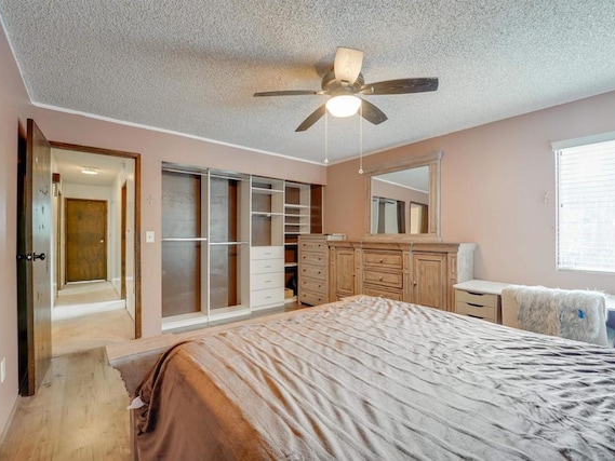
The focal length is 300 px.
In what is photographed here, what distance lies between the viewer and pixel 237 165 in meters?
4.16

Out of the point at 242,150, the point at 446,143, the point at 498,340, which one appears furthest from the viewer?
the point at 242,150

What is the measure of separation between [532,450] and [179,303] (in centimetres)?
419

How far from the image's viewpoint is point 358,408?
2.80 ft

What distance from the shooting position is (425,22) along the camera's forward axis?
1658 mm

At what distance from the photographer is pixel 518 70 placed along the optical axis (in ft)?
6.96

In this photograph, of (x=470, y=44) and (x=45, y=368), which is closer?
(x=470, y=44)

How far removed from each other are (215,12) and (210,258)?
3.27 m

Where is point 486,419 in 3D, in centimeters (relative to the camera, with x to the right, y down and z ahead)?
(49, 51, 79)

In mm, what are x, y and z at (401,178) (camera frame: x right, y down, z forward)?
(1269, -697, 3969)

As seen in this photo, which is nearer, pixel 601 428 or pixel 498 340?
pixel 601 428

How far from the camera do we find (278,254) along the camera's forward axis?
469 centimetres

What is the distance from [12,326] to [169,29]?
85.7 inches

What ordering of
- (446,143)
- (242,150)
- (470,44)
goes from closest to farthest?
(470,44), (446,143), (242,150)

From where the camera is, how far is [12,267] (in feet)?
6.75

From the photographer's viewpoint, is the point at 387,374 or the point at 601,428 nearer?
the point at 601,428

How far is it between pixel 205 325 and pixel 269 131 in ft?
8.48

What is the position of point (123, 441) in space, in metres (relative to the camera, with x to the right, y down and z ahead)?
(-1.08, 1.24, 1.80)

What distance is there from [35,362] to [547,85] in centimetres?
450

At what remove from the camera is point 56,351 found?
3174mm

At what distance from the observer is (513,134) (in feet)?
9.61

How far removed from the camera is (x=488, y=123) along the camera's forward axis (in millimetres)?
3122

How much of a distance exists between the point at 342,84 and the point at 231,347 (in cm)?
169
